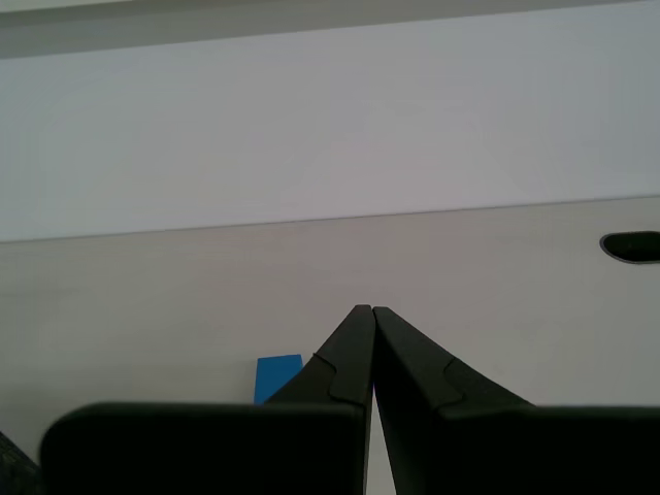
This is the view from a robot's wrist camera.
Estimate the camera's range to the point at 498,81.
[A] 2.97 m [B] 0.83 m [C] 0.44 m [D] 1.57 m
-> [C]
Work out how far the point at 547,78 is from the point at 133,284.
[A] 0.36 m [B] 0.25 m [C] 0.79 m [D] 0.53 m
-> [D]
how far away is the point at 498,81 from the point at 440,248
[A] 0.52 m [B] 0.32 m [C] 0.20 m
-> [C]
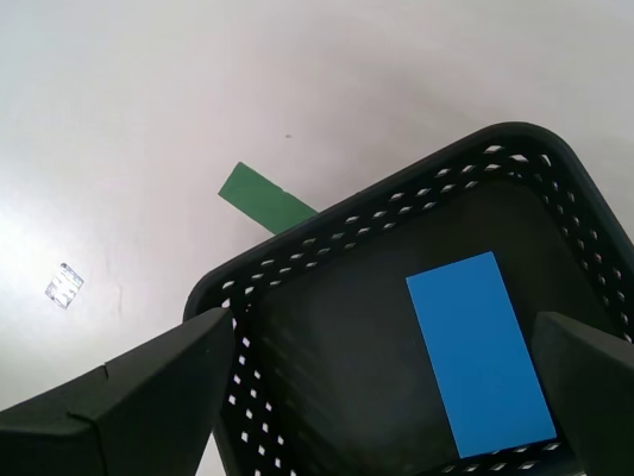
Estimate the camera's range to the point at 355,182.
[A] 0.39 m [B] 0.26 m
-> [B]
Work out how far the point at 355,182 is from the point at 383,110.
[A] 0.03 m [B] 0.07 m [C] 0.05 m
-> [C]
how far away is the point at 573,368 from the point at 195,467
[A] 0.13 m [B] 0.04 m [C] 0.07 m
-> [C]
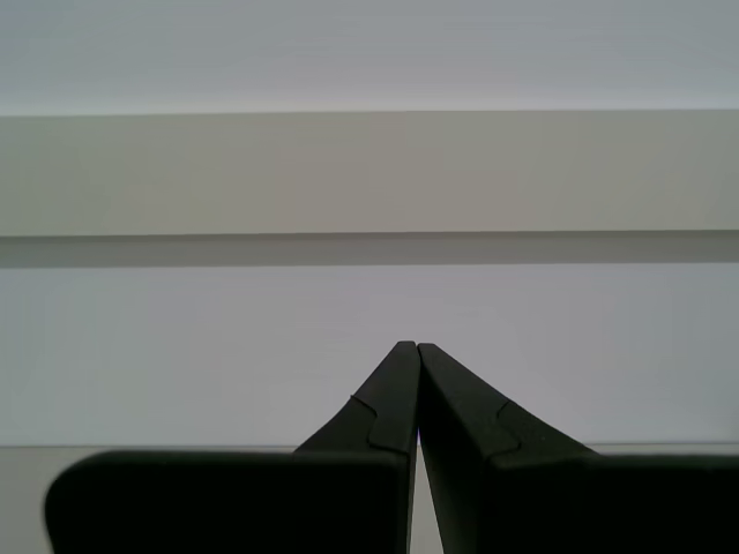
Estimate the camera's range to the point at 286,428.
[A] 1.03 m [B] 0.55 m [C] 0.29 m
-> [B]
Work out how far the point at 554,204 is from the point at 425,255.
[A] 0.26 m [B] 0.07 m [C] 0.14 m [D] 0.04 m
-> [C]
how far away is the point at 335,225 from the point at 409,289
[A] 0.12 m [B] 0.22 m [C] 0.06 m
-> [A]
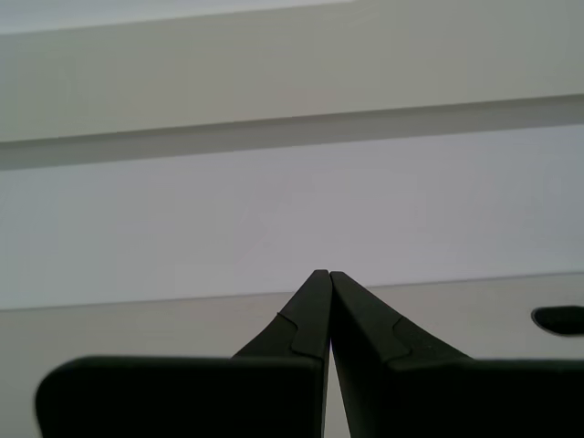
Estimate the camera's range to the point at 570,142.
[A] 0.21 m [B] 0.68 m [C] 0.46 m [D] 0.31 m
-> [C]
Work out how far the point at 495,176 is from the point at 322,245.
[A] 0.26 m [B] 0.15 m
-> [A]
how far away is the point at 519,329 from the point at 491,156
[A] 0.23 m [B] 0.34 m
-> [A]
